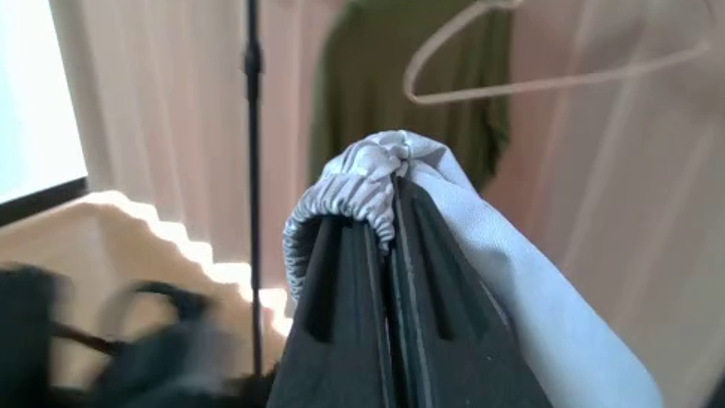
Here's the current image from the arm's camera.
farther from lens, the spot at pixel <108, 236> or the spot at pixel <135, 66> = The spot at pixel <108, 236>.
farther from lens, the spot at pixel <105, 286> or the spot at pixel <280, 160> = The spot at pixel <105, 286>.
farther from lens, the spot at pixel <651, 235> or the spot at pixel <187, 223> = The spot at pixel <187, 223>.
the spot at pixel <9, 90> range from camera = 4.8 feet.
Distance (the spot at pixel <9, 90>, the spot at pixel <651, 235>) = 5.7 feet.
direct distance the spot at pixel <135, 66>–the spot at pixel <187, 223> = 1.5 feet.
